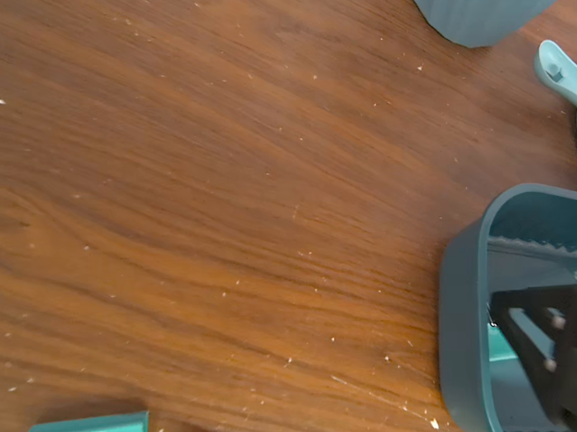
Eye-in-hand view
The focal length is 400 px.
| the spot at pixel column 415, row 428 range from camera | 248 millimetres |
| the spot at pixel column 232, row 212 to the spot at pixel column 415, row 428 straight line | 179 millimetres |
| real distance the spot at pixel column 526, row 271 to the spot at pixel column 61, row 324 | 313 millimetres |
| the spot at pixel column 526, row 271 depth from viewpoint | 289 millimetres |
